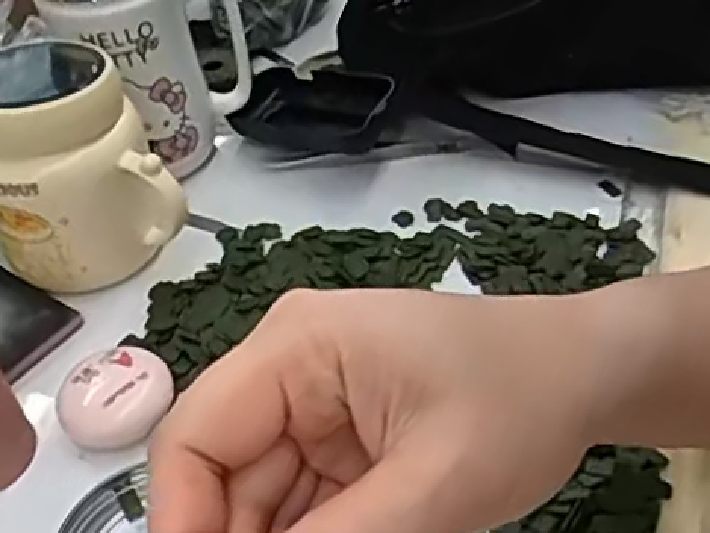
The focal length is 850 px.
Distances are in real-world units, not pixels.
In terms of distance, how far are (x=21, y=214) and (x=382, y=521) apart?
10.95 inches

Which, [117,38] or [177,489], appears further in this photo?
[117,38]

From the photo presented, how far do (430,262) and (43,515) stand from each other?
214 millimetres

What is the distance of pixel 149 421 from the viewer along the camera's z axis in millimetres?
360

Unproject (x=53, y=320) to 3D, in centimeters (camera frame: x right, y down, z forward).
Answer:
(-14.7, 2.6, 41.4)

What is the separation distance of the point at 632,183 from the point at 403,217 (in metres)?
0.129

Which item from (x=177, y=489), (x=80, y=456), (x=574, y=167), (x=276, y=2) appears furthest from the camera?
(x=276, y=2)

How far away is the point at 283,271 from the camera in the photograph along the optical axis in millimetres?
431

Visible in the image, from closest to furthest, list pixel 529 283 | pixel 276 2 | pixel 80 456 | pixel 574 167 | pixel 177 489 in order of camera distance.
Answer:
1. pixel 177 489
2. pixel 80 456
3. pixel 529 283
4. pixel 574 167
5. pixel 276 2

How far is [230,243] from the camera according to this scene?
0.457 m

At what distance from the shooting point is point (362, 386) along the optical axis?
0.193m

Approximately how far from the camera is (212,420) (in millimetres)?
186

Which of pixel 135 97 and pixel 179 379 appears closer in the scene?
pixel 179 379

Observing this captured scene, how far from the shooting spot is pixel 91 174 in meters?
0.393

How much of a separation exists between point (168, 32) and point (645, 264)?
27.2 centimetres

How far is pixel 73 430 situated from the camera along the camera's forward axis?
358 mm

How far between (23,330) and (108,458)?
9.1 centimetres

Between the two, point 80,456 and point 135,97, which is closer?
point 80,456

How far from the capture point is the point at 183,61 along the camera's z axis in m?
0.467

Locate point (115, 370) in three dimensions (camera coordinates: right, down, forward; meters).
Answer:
(-0.104, 0.045, 0.368)

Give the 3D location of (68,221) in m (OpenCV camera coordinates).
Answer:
(-0.135, -0.021, 0.398)

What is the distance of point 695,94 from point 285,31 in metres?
0.274

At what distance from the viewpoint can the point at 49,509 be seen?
347 mm
